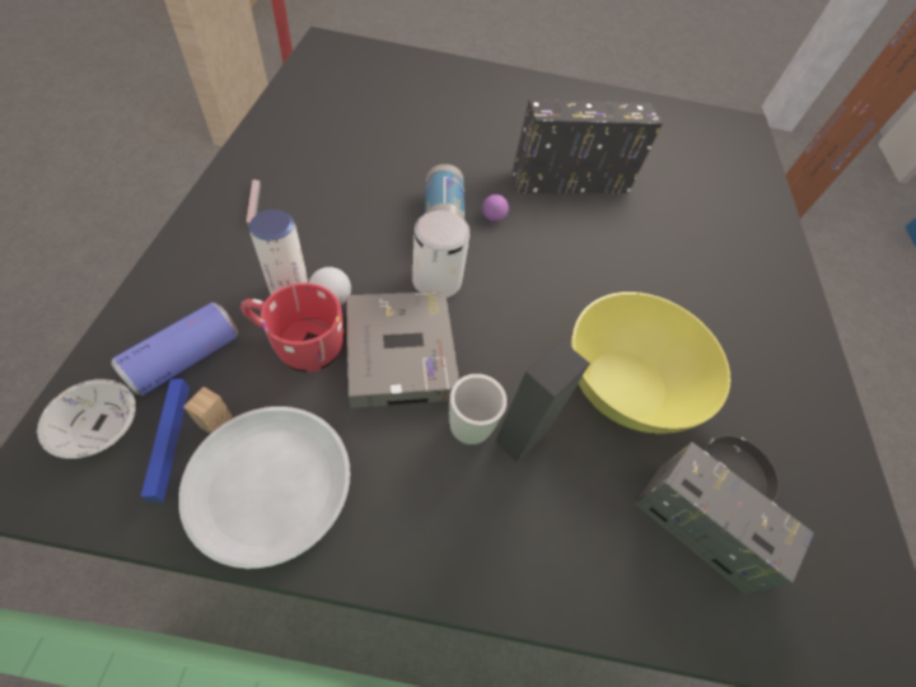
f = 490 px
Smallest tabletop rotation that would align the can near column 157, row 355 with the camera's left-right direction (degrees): 46
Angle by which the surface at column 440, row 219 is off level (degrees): 0
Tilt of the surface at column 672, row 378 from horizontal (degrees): 43
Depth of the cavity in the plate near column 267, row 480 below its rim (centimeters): 1.8
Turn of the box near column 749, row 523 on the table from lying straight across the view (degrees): 42
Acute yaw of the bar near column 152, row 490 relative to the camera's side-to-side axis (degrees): 85
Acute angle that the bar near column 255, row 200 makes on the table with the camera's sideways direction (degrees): 83
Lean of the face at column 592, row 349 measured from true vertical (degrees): 45
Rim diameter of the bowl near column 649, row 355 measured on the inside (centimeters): 19.6
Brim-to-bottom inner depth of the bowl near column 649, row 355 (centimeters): 7.6
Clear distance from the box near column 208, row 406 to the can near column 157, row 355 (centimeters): 6.2
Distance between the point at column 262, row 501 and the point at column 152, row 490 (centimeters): 11.2
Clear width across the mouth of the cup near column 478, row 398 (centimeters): 5.7
